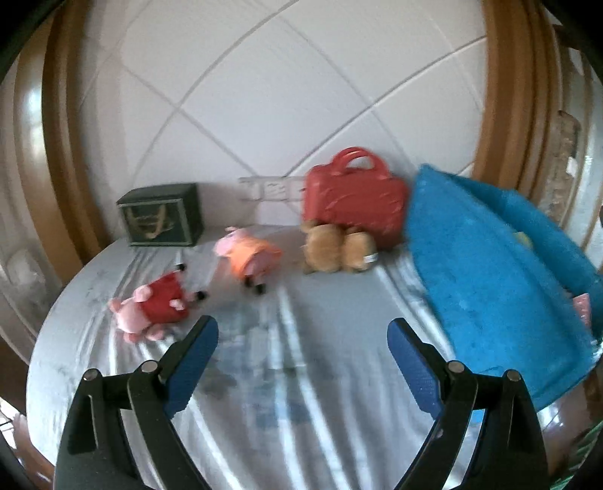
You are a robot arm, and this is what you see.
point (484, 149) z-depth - 22.0 in
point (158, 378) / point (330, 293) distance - 19.5 in
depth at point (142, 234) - 24.6 in
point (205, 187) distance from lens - 26.8 in
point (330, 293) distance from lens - 21.2 in
